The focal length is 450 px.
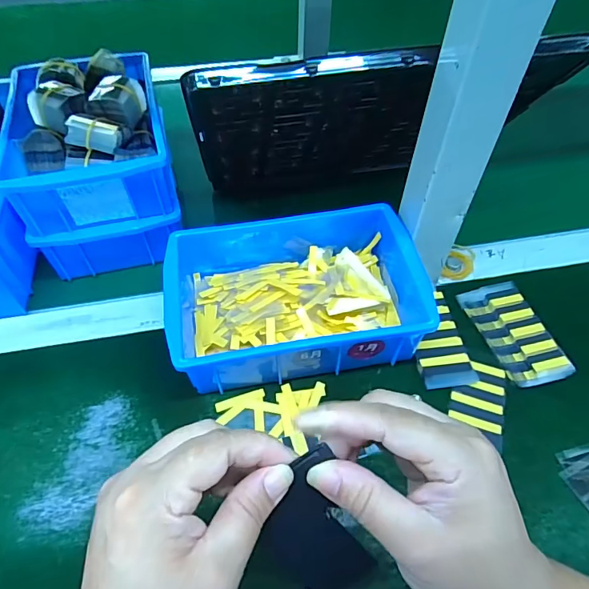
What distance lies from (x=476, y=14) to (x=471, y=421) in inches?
10.86

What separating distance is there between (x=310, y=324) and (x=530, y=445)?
191mm

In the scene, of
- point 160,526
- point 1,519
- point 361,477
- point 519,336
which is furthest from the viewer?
point 519,336

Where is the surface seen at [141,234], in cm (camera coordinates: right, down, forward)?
(-14.2, -5.5, 41.5)

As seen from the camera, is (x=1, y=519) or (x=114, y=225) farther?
(x=114, y=225)

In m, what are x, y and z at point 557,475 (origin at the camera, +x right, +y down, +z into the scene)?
(0.191, 0.132, 0.325)

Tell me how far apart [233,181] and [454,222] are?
0.26 m

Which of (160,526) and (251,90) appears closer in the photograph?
(160,526)

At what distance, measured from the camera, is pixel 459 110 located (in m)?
0.28

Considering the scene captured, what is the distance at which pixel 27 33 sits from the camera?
829 millimetres

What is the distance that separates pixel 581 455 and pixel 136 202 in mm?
403

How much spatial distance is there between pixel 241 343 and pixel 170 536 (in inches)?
7.89

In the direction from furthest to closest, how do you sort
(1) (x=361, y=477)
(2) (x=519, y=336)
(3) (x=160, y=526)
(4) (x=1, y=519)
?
(2) (x=519, y=336), (4) (x=1, y=519), (1) (x=361, y=477), (3) (x=160, y=526)

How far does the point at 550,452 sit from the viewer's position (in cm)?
33.5

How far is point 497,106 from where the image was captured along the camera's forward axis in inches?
11.26

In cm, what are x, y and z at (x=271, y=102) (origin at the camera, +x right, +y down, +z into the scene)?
(-1.7, -14.2, 33.0)

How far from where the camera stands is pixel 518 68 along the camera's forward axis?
10.53 inches

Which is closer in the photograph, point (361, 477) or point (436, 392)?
point (361, 477)

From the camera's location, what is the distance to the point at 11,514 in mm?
305

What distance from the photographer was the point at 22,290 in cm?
41.1

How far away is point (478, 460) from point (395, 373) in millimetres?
187

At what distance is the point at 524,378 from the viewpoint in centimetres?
36.2

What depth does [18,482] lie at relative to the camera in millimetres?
318
